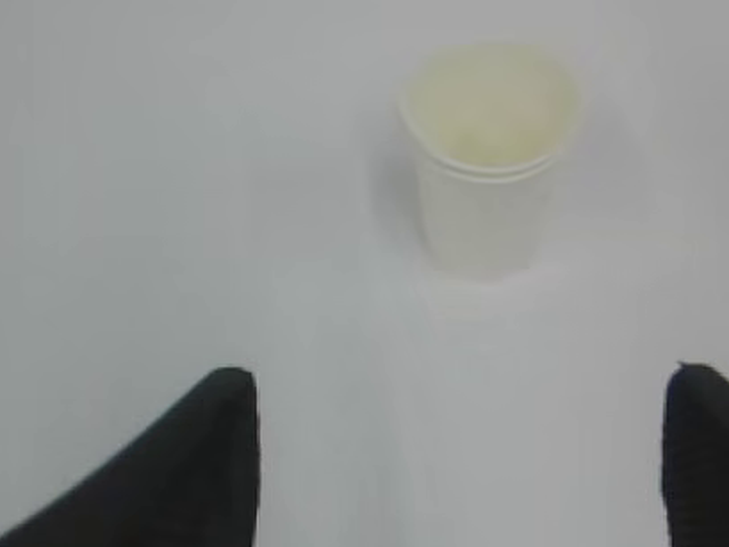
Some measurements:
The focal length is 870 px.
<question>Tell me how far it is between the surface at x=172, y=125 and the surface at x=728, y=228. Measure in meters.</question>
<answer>0.279 meters.</answer>
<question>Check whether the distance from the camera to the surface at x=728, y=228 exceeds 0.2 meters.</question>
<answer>Yes.</answer>
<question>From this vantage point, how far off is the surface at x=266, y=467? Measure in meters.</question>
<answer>0.345 meters.</answer>
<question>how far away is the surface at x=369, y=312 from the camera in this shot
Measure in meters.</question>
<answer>0.384 meters.</answer>
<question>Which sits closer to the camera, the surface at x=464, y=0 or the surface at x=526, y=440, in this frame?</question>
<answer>The surface at x=526, y=440.</answer>
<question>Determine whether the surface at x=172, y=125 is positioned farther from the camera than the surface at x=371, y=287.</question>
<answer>Yes.</answer>
